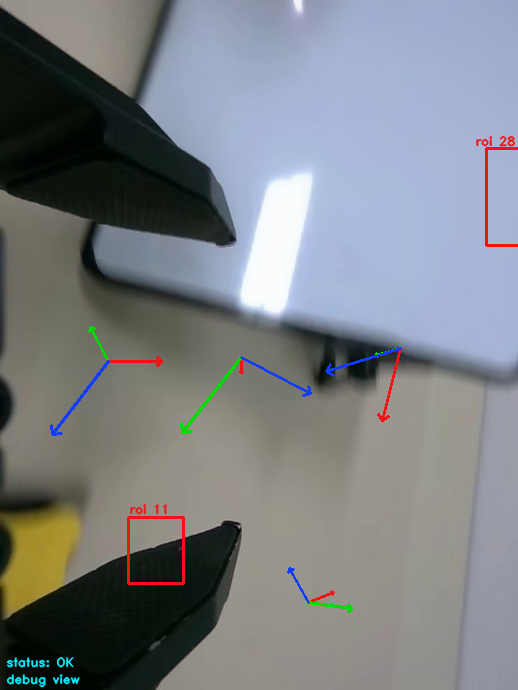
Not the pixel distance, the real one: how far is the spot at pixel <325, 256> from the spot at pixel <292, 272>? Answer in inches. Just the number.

0.7

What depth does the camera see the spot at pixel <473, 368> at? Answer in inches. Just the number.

8.0

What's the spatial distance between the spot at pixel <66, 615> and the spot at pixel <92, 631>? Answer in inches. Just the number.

0.3

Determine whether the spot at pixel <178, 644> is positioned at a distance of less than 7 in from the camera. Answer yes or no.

yes

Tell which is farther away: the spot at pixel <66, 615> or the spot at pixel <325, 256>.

spot at pixel <325, 256>

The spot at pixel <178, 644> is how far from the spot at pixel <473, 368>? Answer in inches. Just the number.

7.1

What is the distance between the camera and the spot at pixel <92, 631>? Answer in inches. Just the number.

2.6

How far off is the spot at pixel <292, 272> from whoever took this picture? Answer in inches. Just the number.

7.7

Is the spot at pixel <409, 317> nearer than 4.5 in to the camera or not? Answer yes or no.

no

